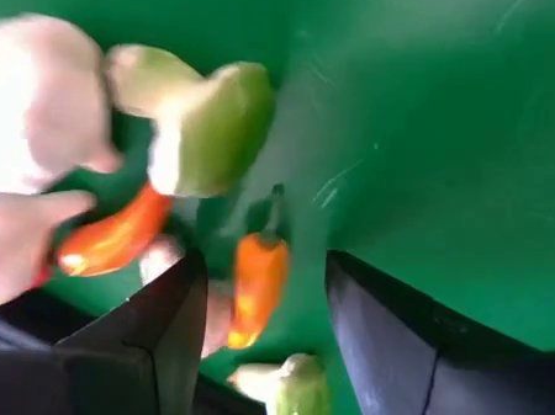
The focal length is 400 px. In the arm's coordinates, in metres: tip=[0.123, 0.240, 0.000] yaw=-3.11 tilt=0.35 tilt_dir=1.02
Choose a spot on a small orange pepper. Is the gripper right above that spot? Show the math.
Small orange pepper: pixel (255, 285)
Where the gripper would land: (268, 267)
Gap right in the image ≈ -0.003 m
Gap up in the image ≈ -0.001 m
Image right, in the arm's axes = (cos(yaw), sin(yaw)) = (cos(-3.11), sin(-3.11)) = (-1.000, -0.032)
Image up, in the arm's axes = (-sin(yaw), cos(yaw)) = (0.032, -1.000)
Move = gap right × image right + gap up × image up = -0.003 × (-1.000, -0.032) + (-0.001) × (0.032, -1.000) = (0.003, 0.001) m
New position = tip + move = (0.123, 0.240) + (0.003, 0.001) = (0.126, 0.241) m
Length of the move = √(0.003² + 0.001²) = 0.003 m
Lined up (within 0.02 m)? 0.003 < 0.02, so yes
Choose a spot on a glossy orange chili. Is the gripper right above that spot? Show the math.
Glossy orange chili: pixel (111, 235)
Where the gripper would land: (268, 267)
Gap right in the image ≈ -0.042 m
Gap up in the image ≈ 0.010 m
Image right, in the arm's axes = (cos(yaw), sin(yaw)) = (cos(-3.11), sin(-3.11)) = (-1.000, -0.032)
Image up, in the arm's axes = (-sin(yaw), cos(yaw)) = (0.032, -1.000)
Move = gap right × image right + gap up × image up = -0.042 × (-1.000, -0.032) + 0.010 × (0.032, -1.000) = (0.042, -0.009) m
New position = tip + move = (0.123, 0.240) + (0.042, -0.009) = (0.165, 0.231) m
Length of the move = √(0.042² + (-0.009)²) = 0.043 m
Lined up (within 0.02 m)? 0.043 ≥ 0.02, so no
